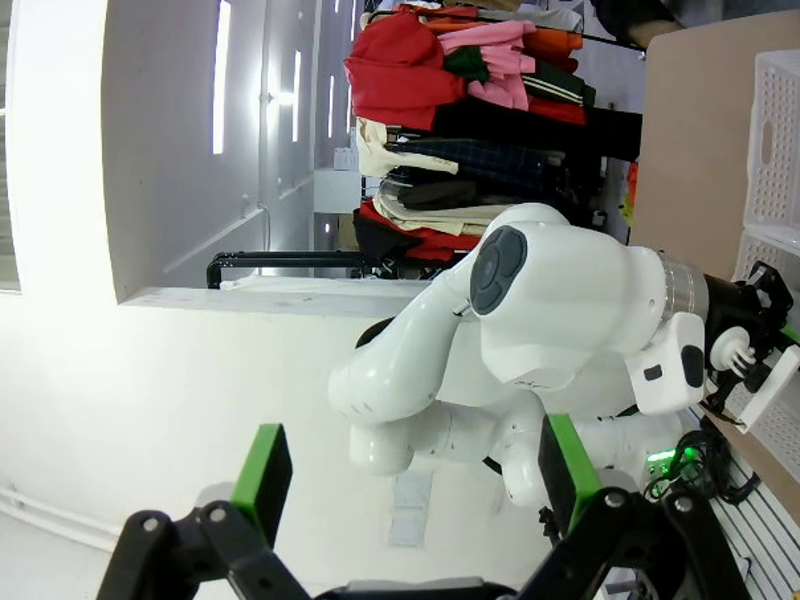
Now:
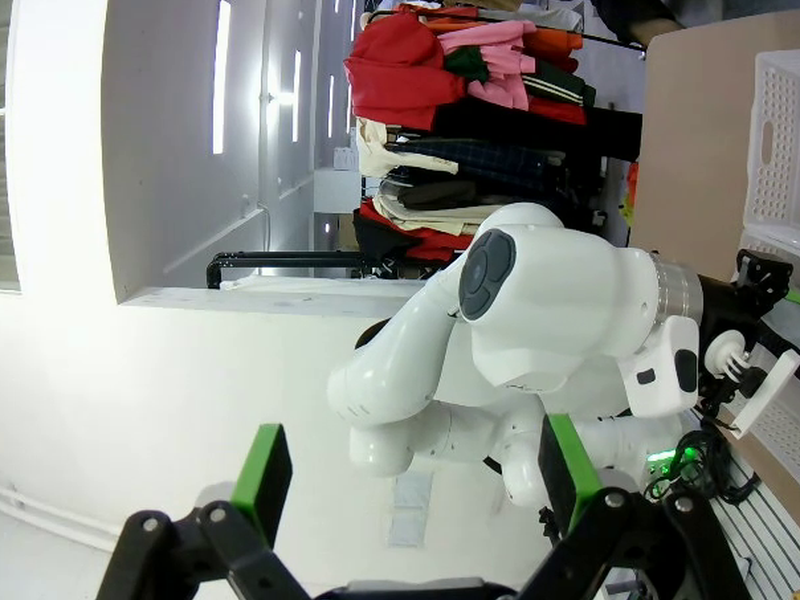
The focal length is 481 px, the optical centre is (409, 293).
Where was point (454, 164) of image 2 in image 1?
[454, 164]
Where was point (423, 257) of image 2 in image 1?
[423, 257]
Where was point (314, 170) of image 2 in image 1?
[314, 170]
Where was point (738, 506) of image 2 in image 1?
[738, 506]
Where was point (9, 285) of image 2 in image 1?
[10, 285]
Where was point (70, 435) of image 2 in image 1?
[70, 434]
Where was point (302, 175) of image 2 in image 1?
[302, 175]
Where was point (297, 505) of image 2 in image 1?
[297, 505]
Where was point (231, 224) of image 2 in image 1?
[231, 224]
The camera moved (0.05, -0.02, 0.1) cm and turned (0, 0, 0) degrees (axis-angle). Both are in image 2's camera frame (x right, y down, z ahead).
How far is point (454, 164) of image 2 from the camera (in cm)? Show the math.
Match in image 1: (454, 164)
Lens distortion: small
With the camera's turn undone = (454, 164) rotated by (0, 0, 0) degrees = (454, 164)
Shift in x = 454 - 454 = 0 px, too small to triangulate
Depth by eye ~ 183.4 cm
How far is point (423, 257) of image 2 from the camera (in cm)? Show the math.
Match in image 1: (423, 257)
Lens distortion: small
With the camera's turn undone = (423, 257) rotated by (0, 0, 0) degrees = (423, 257)
Shift in x = 423 - 423 = 0 px, too small to triangulate
Depth by eye ~ 214.7 cm
